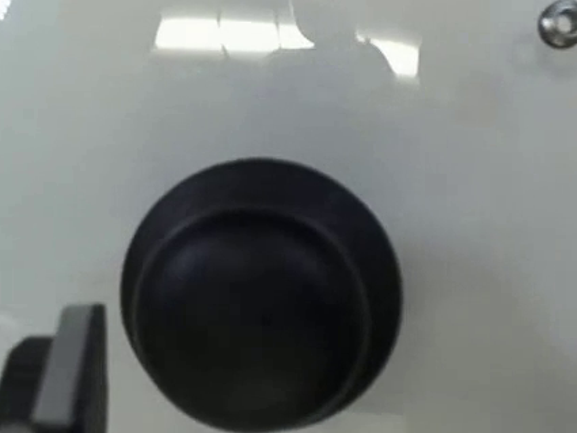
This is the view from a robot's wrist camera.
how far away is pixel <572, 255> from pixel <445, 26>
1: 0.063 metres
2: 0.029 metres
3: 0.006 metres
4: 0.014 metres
1
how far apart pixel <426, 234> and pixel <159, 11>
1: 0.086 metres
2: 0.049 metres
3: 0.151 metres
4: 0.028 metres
1
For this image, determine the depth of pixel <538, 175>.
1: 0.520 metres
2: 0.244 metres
2
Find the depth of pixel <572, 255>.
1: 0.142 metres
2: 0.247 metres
2
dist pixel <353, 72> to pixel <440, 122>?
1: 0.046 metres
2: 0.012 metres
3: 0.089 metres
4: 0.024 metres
4
